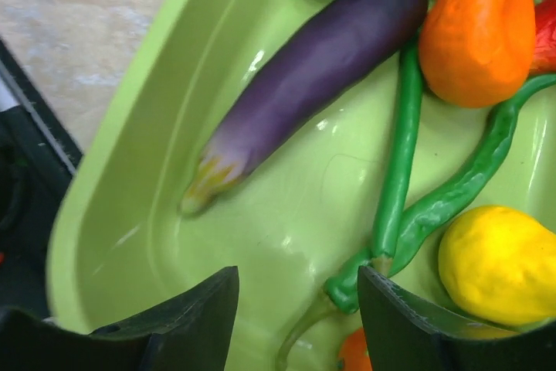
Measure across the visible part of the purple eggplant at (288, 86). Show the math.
Real size ≈ 4.0 cm
Edges: (267, 61), (312, 115)
Size in pixels = √((312 - 267)² + (115 - 61)²) = 70 px
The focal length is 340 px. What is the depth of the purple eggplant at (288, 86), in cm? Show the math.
Depth = focal length · real size / size in pixels = 340 · 4.0 / 70 = 19.4 cm
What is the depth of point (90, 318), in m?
0.124
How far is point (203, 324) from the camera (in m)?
0.093
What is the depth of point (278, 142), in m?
0.191
